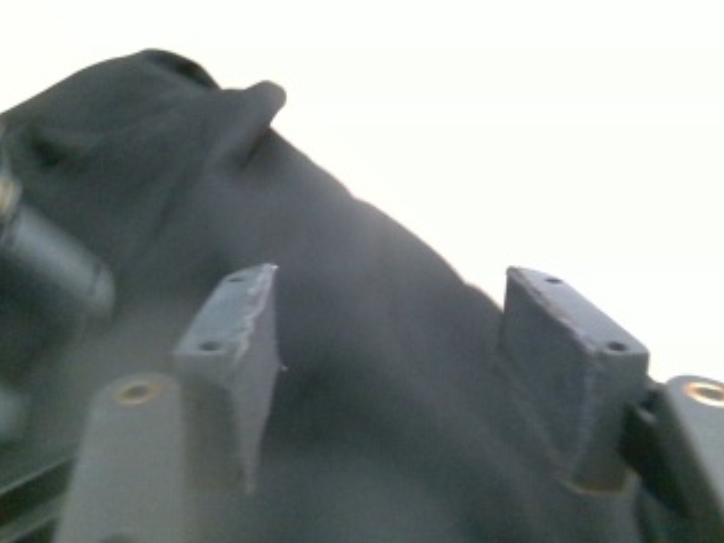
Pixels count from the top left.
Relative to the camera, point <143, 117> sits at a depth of 25 cm.
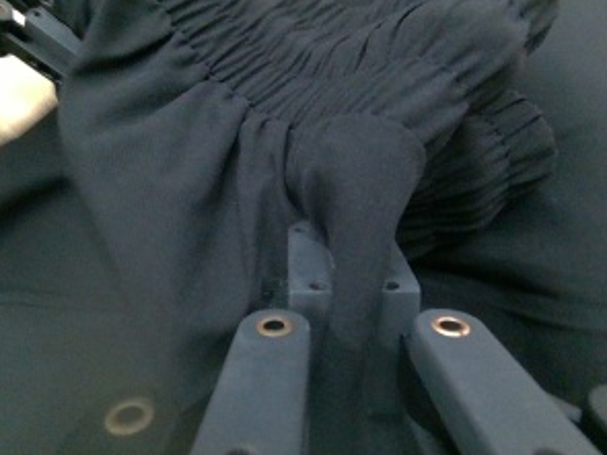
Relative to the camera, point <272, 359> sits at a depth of 6 cm.
